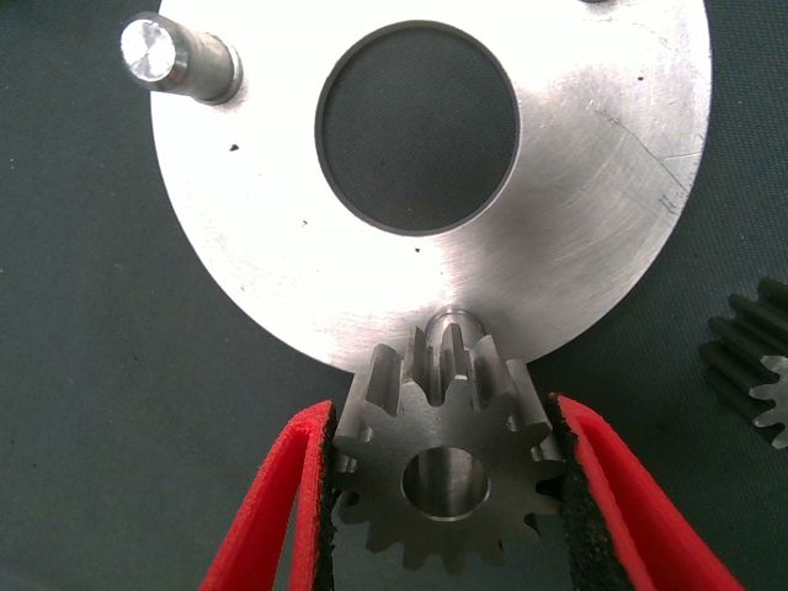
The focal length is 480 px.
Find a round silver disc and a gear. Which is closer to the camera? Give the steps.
Round silver disc: pixel (611, 76), depth ≈ 10.9 cm
Gear: pixel (445, 442), depth ≈ 8.1 cm
Comparison: 8.1 < 10.9
Closer to the camera: gear
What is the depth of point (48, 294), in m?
0.15
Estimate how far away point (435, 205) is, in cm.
12.7
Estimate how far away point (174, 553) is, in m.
0.17
